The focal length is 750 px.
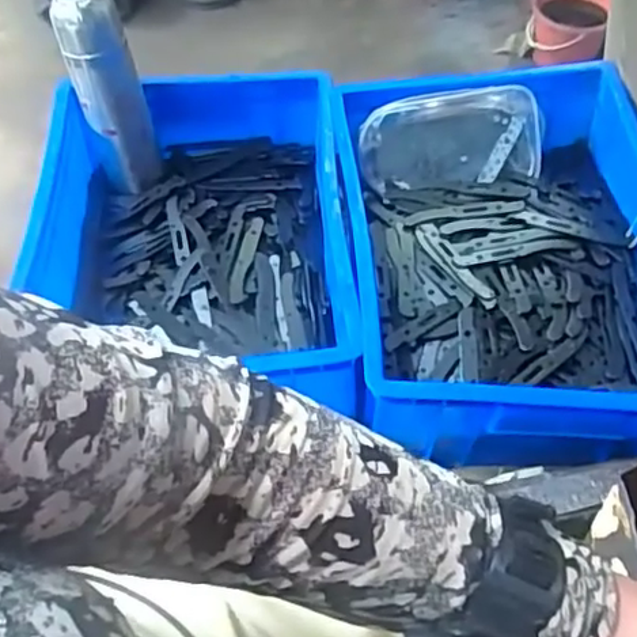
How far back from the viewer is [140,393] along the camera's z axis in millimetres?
264

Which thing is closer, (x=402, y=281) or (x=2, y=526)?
(x=2, y=526)

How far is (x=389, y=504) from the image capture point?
0.311m

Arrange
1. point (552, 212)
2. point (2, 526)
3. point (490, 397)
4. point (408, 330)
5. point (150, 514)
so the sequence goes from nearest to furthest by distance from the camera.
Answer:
1. point (2, 526)
2. point (150, 514)
3. point (490, 397)
4. point (408, 330)
5. point (552, 212)

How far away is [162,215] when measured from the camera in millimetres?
811

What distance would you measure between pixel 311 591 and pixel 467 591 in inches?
2.62

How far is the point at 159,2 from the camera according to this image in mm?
2188

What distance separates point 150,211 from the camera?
2.685ft

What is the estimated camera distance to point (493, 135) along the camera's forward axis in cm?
80.6

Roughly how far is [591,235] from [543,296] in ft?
0.299

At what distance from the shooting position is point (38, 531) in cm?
24.5

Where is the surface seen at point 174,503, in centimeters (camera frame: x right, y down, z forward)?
(-5.2, 6.6, 27.6)

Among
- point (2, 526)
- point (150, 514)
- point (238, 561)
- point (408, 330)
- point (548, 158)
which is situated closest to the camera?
point (2, 526)

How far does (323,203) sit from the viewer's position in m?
0.715

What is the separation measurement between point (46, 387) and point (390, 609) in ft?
0.593

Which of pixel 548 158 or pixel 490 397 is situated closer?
pixel 490 397

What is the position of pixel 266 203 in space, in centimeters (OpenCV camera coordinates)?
(-5.8, -13.0, 83.7)

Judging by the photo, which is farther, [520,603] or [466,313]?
[466,313]

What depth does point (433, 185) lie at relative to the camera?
31.99 inches

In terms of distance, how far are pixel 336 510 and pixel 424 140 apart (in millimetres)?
600

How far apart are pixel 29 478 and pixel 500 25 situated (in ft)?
7.091

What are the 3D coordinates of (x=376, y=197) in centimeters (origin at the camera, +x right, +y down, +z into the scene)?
(6.4, -13.3, 81.5)

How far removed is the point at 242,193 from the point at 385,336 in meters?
0.261
